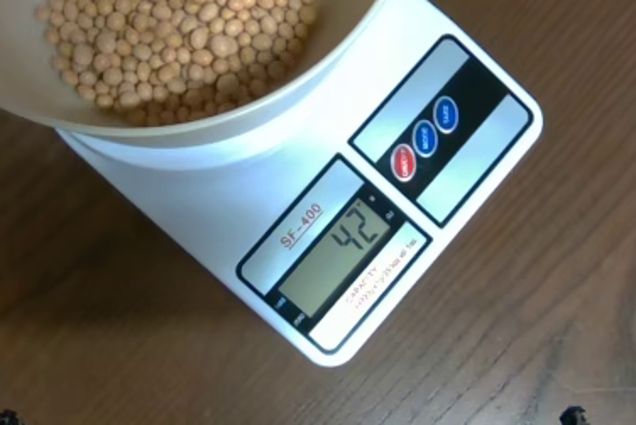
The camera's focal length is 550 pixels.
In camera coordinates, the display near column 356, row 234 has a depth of 23.8 centimetres.
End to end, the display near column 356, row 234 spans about 5.2 centimetres.
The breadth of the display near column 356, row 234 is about 2.0 centimetres.
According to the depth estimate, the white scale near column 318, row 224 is 23.7 centimetres from the camera.
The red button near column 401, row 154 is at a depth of 24.2 centimetres.
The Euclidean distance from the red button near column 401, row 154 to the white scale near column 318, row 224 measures 4.8 centimetres.
